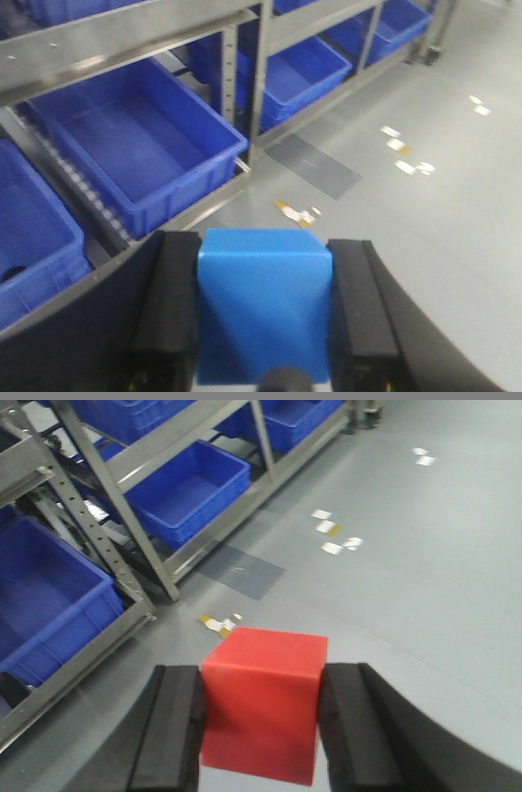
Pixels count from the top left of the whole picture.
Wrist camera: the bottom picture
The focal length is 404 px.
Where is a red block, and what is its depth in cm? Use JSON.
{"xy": [262, 702], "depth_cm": 10.8}
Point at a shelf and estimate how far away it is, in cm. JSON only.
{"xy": [163, 445], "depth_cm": 114.7}
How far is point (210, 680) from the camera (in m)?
0.108
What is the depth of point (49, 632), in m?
1.108
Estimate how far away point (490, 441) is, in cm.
166.6
